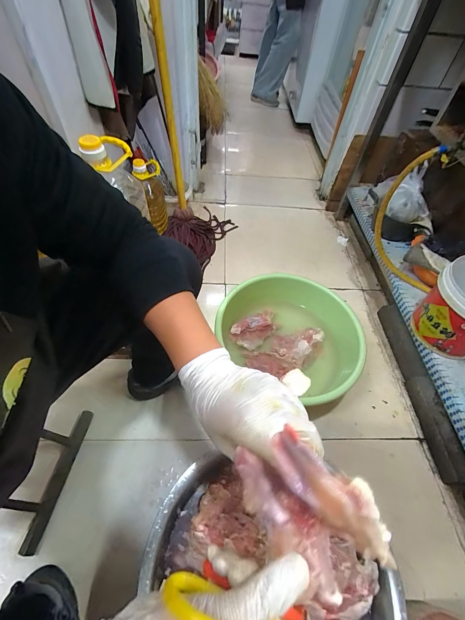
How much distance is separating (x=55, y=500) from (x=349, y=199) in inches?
64.86

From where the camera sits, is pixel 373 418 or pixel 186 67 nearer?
pixel 373 418

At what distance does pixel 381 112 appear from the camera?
0.995 meters

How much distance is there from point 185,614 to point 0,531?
0.746 m

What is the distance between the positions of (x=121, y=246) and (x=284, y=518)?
328 mm

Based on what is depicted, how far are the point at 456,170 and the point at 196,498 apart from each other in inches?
53.84

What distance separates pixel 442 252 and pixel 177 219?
3.596 ft

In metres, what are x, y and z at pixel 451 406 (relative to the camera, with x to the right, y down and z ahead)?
(0.592, 0.261, 0.739)

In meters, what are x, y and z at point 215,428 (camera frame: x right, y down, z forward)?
(-0.017, 0.124, 0.286)

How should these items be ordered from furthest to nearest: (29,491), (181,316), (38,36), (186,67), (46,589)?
1. (186,67)
2. (38,36)
3. (29,491)
4. (46,589)
5. (181,316)

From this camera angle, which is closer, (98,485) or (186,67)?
(98,485)

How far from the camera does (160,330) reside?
35.2 centimetres

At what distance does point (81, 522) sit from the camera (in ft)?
2.119

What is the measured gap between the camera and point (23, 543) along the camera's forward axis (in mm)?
606

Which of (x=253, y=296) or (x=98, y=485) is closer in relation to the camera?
(x=98, y=485)

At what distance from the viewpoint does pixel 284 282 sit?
0.952 meters

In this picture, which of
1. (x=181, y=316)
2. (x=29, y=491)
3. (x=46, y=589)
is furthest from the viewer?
(x=29, y=491)

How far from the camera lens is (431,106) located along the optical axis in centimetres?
126.0

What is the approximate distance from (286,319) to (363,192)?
0.917 metres

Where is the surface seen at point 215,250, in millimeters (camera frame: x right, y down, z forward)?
(-80, -278, 1280)

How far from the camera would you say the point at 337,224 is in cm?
153.6

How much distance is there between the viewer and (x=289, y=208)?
1.586m

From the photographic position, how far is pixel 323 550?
0.229 meters
